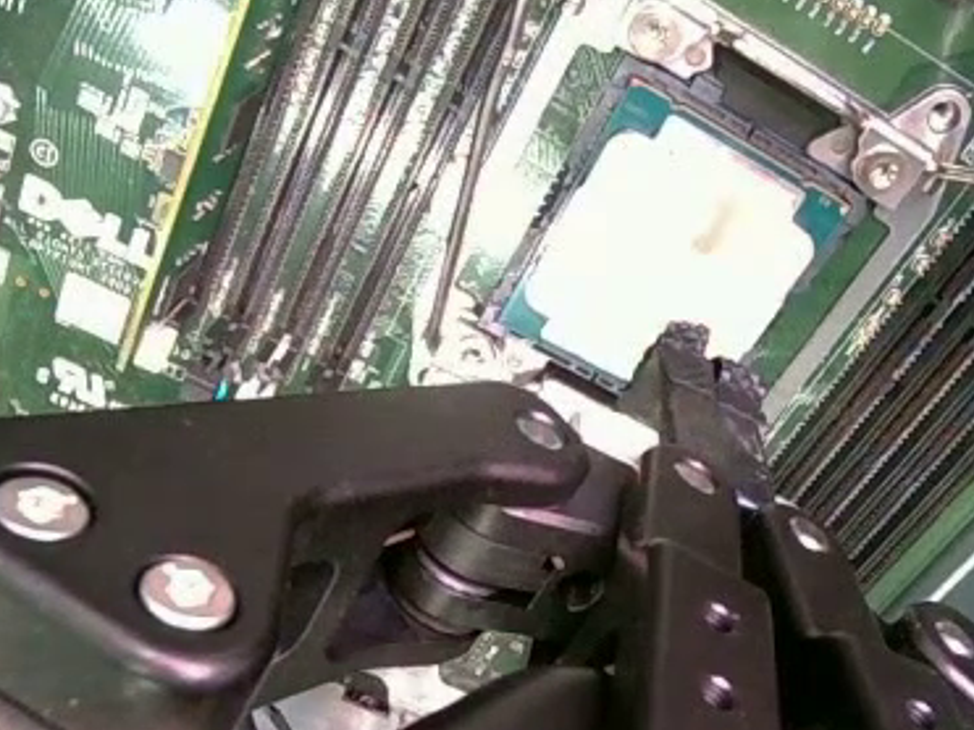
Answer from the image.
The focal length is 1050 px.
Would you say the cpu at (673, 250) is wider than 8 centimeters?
Nope
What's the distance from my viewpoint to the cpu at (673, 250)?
18.9 centimeters
